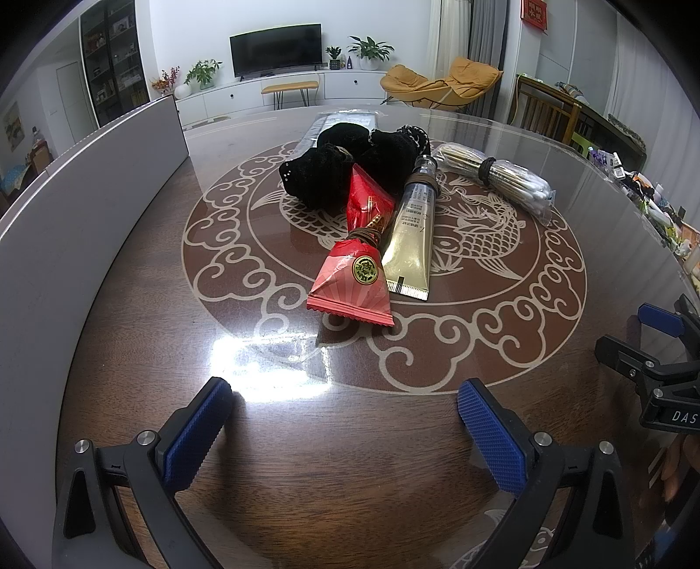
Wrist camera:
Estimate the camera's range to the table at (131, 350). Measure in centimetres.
11.7 cm
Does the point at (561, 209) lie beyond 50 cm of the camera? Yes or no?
No
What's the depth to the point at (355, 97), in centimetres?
191.9 cm
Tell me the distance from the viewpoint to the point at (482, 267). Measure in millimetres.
152 mm
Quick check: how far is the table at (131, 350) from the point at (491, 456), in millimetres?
179 mm
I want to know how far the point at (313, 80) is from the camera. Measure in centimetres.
175.6 cm
